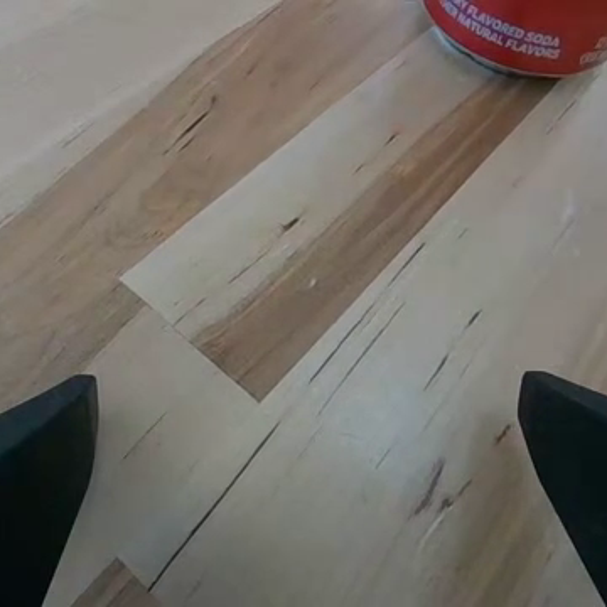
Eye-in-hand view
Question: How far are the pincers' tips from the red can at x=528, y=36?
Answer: 5.0 inches

